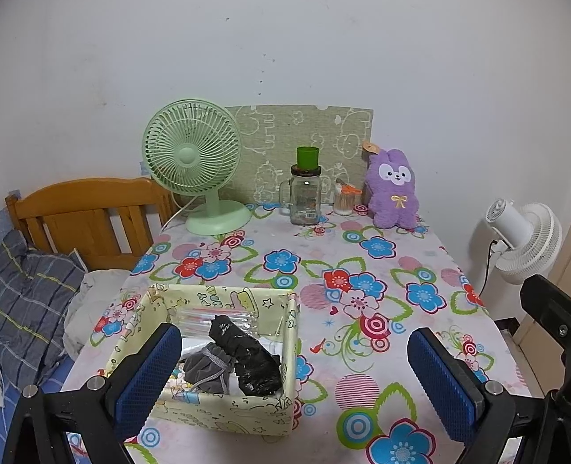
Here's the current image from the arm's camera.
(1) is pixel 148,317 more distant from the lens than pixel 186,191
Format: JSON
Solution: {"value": false}
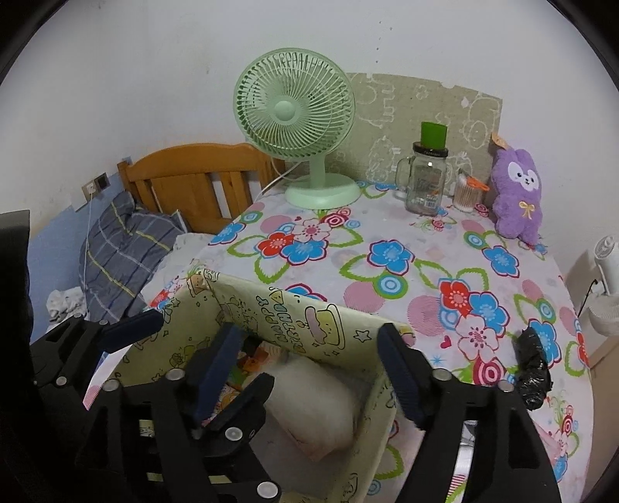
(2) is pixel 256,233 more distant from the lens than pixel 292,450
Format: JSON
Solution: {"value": true}
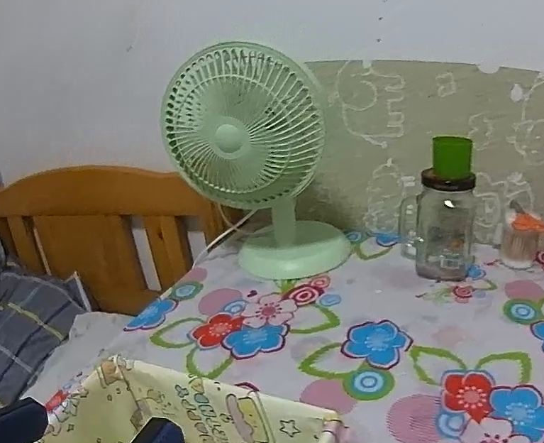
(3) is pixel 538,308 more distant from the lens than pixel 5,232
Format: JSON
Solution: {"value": false}
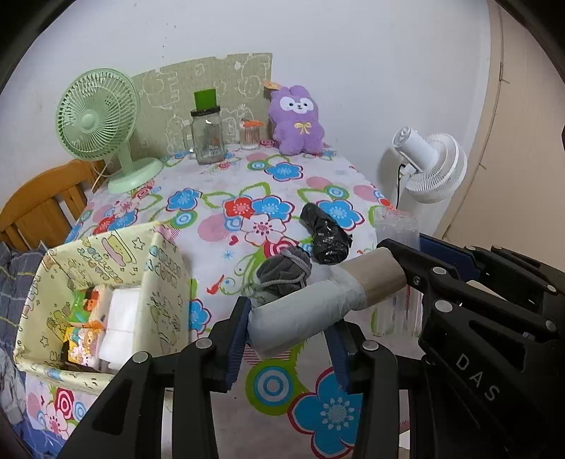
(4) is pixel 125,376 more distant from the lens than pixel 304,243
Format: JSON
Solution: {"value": false}
